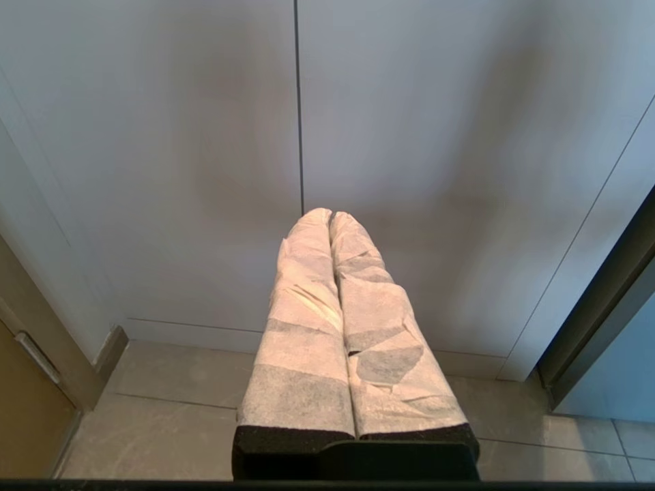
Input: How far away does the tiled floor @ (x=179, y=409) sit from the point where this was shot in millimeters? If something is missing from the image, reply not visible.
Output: 1044
